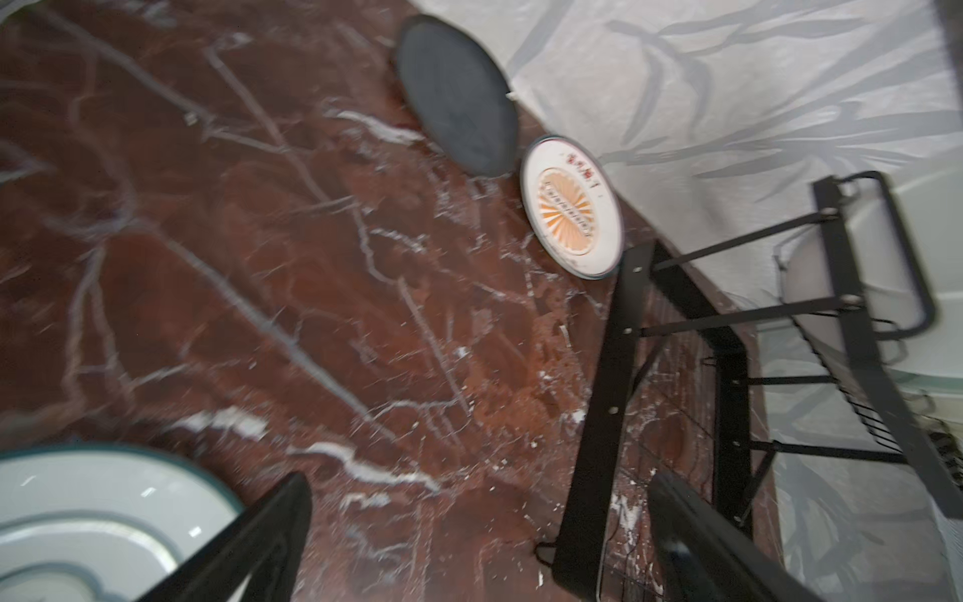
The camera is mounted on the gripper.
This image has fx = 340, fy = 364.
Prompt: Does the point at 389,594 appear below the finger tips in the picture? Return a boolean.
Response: true

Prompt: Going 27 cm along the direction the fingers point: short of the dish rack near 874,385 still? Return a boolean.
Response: false

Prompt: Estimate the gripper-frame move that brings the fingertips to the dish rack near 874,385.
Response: 27.7 cm to the right / 6.8 cm down / 12.0 cm forward

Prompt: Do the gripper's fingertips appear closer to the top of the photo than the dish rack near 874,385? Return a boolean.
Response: false

